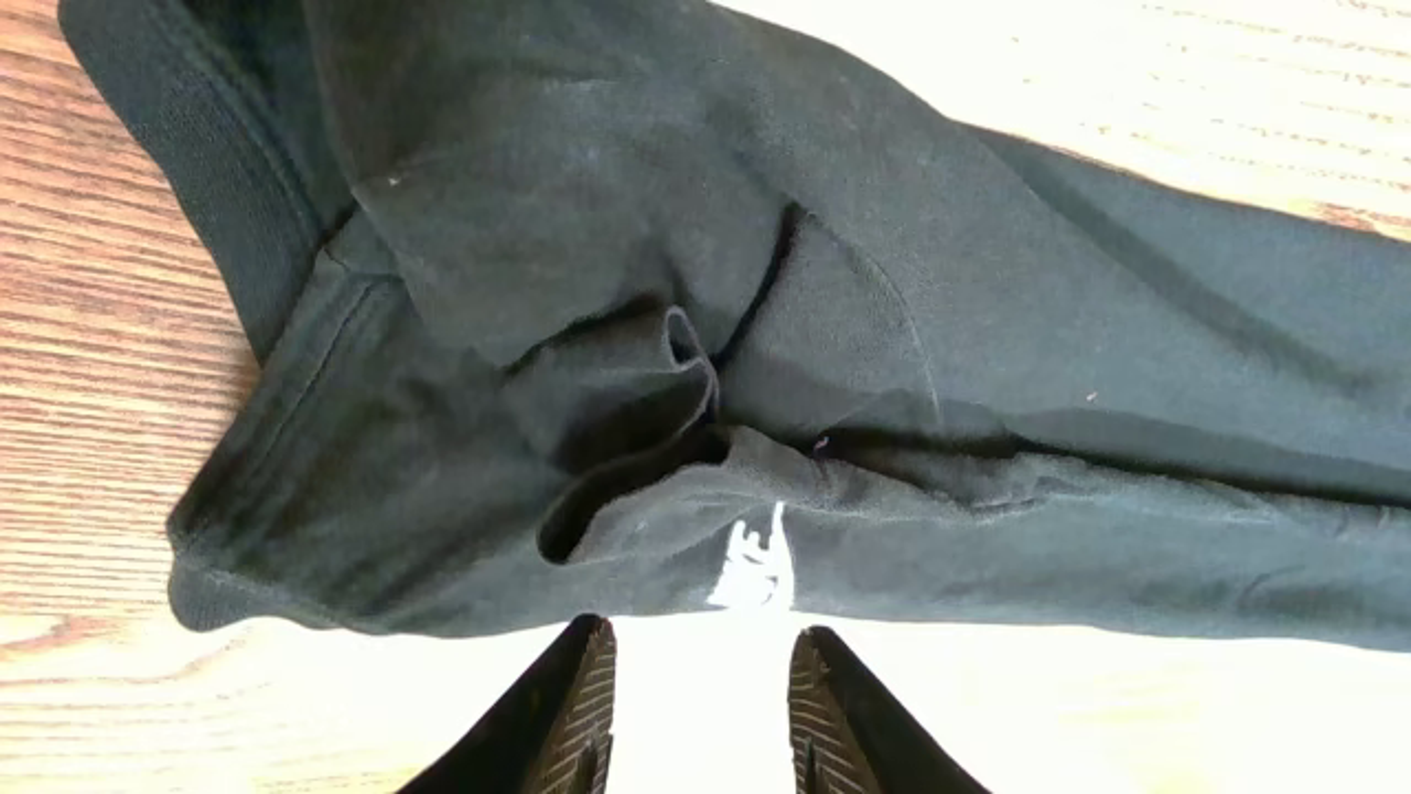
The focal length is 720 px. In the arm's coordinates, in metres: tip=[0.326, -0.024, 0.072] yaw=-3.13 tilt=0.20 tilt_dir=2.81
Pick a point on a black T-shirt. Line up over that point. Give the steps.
Black T-shirt: at (728, 340)
Going straight down, the gripper lands at: (641, 381)
Offset right in the picture ≈ 0.021 m
Offset up in the picture ≈ 0.006 m
Picture right, in the arm's axes = (cos(yaw), sin(yaw)) = (cos(-3.13), sin(-3.13)) = (-1.000, -0.012)
Picture up, in the arm's axes = (-sin(yaw), cos(yaw)) = (0.012, -1.000)
Move = offset right · picture right + offset up · picture up = 0.021 · (-1.000, -0.012) + 0.006 · (0.012, -1.000) = (-0.021, -0.006) m
New position = tip + move = (0.326, -0.024) + (-0.021, -0.006) = (0.305, -0.030) m
Distance to move = √((-0.021)² + (-0.006)²) = 0.022 m
Already lined up (within 0.02 m)? 0.022 ≥ 0.02, so no
